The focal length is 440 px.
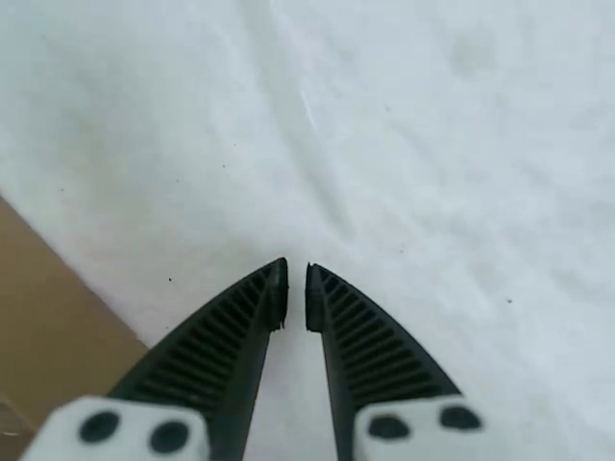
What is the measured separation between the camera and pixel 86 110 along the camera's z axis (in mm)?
142

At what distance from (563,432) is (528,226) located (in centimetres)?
7.3

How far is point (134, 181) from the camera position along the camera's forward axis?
0.480ft

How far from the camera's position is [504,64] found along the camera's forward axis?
11.9 cm

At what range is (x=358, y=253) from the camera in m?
0.141

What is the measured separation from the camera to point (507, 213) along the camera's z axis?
12.9cm

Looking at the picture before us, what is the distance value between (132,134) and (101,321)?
6.4cm

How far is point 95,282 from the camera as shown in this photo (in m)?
0.159

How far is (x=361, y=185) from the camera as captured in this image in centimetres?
13.5

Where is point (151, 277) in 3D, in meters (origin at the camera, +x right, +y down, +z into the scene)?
(-0.053, 0.018, 0.155)

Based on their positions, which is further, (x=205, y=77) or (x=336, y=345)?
(x=205, y=77)

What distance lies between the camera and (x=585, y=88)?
0.117m

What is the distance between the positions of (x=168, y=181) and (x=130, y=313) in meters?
0.053

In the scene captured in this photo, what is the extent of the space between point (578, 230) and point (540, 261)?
13 millimetres

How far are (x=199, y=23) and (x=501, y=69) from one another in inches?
3.42

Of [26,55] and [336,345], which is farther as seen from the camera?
[26,55]

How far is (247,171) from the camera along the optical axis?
13.9 cm

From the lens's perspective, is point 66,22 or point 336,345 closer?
point 336,345

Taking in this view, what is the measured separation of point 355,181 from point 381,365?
0.060m

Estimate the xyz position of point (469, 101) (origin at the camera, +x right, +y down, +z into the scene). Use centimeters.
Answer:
(4.7, -3.5, 12.3)

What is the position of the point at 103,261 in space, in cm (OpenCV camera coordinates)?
(-7.1, 1.3, 15.6)
